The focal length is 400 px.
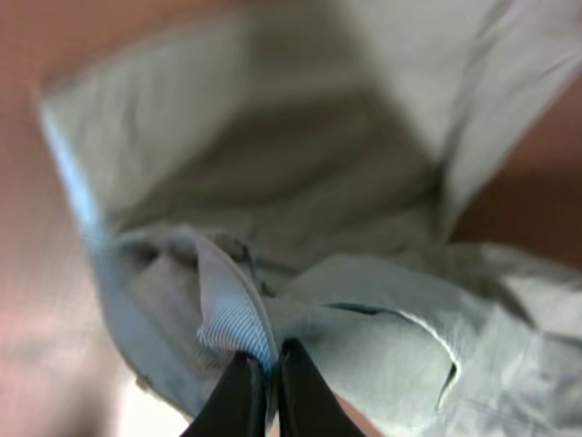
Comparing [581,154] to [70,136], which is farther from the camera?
[581,154]

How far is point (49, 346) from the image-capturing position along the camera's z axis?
345 mm

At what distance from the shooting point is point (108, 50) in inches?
12.35

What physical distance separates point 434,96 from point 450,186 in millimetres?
90

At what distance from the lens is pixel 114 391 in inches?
14.52

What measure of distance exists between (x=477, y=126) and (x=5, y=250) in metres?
0.452

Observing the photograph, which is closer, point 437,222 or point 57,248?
point 57,248

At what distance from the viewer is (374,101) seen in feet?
1.224

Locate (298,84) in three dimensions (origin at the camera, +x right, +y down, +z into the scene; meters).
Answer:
(0.007, -0.120, 0.352)

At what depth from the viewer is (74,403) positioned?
0.361 m

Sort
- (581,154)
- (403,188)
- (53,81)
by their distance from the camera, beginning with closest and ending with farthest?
(53,81) → (403,188) → (581,154)

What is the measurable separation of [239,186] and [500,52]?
28.3cm

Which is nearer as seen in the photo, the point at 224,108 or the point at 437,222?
the point at 224,108

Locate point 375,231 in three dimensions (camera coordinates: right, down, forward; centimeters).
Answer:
(7.7, 1.2, 36.6)

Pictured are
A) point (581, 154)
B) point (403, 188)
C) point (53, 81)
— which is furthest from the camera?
point (581, 154)

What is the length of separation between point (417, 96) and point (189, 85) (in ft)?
0.700

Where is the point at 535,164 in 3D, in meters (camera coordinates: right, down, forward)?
(0.263, -0.058, 0.435)

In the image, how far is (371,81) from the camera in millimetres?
369

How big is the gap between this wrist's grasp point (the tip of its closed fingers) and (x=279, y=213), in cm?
25.8

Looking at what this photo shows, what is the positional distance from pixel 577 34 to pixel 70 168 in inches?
19.82

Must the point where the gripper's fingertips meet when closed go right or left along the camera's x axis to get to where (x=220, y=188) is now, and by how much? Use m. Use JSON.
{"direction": "left", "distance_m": 0.056}

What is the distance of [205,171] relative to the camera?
0.336 m

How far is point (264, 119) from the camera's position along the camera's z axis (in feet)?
1.143

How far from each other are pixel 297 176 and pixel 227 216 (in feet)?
0.243

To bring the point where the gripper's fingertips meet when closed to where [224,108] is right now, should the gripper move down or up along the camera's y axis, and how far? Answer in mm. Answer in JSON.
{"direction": "up", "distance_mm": 128}

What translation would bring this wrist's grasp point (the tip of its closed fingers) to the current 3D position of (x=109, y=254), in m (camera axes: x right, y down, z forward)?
(-0.153, -0.003, 0.242)

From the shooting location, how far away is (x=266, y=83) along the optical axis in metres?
0.344
